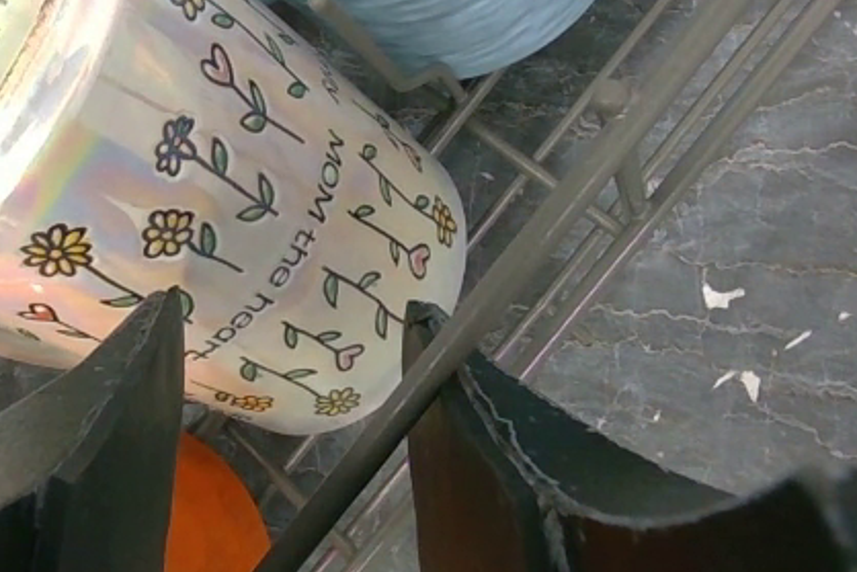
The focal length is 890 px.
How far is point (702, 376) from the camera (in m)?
0.247
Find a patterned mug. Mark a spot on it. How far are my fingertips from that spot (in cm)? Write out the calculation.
Where the fingertips would meet: at (293, 318), depth ≈ 15.0 cm
Patterned mug: at (105, 144), depth ≈ 14.9 cm
Forward = object depth - fingertip depth = 14.9 - 15.0 = -0.1 cm
Right of the fingertips ≈ -3.2 cm
Down from the fingertips ≈ -2.9 cm
Distance = √(forward² + right² + down²) = √((-0.1)² + (-3.2)² + (-2.9)²) = 4.3 cm
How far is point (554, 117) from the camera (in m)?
0.274
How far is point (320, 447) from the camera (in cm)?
27.2
